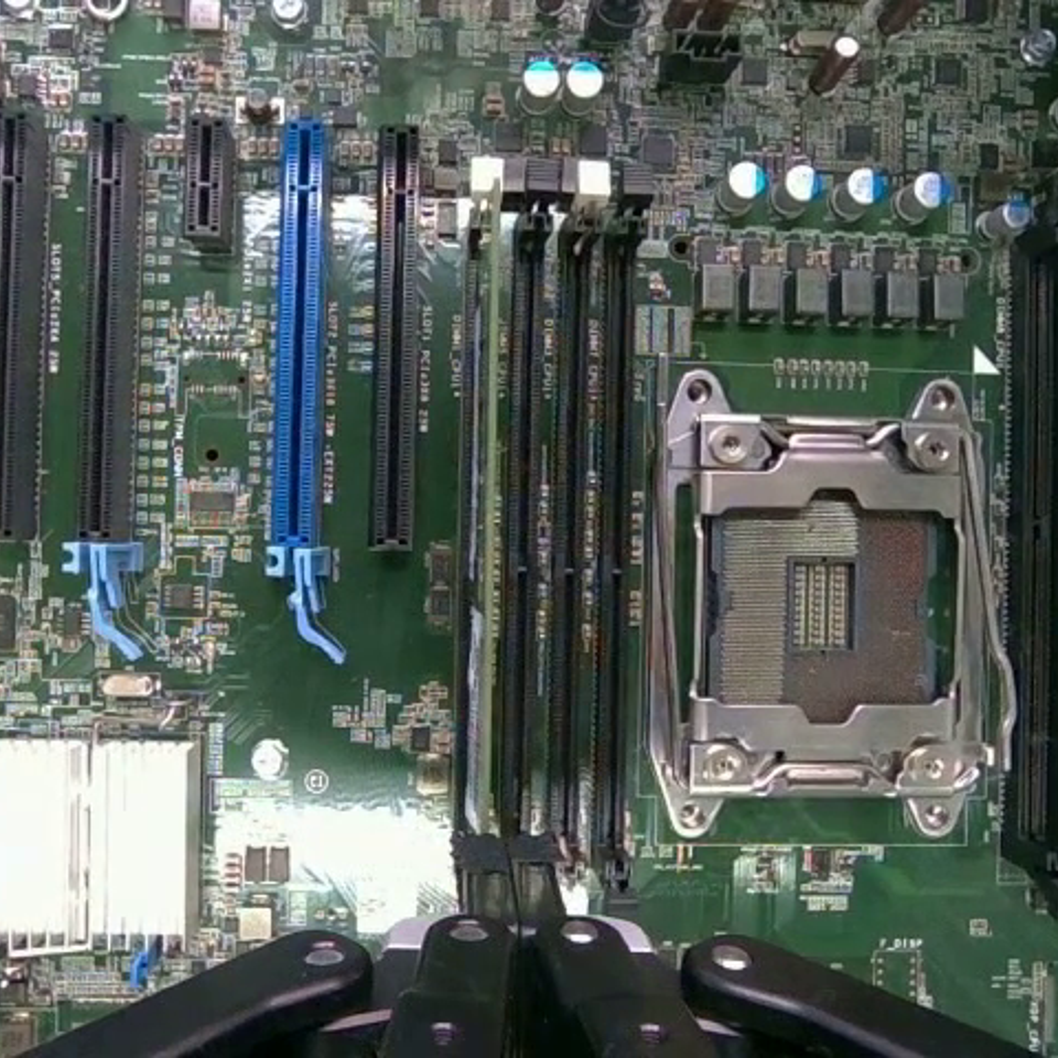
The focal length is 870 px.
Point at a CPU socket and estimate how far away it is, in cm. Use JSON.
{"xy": [825, 644], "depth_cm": 19.2}
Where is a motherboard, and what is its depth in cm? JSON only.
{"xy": [344, 439], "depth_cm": 19.1}
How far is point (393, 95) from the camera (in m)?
0.192
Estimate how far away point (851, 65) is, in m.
0.188
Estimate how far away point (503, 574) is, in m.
0.190
